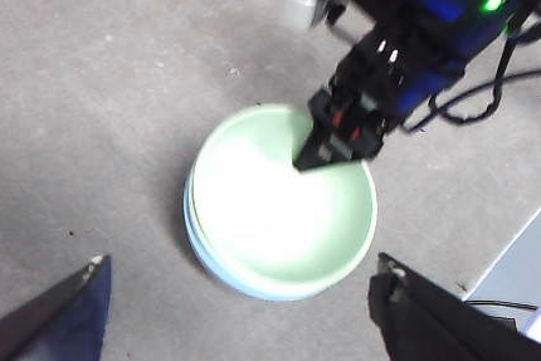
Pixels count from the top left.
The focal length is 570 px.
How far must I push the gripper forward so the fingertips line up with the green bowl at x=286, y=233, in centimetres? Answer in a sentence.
The axial distance from the jaws to the green bowl at x=286, y=233 is 27.8 cm.

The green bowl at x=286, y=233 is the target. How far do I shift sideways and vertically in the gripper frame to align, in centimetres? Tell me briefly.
Shift 3.3 cm to the right and 13.7 cm down.

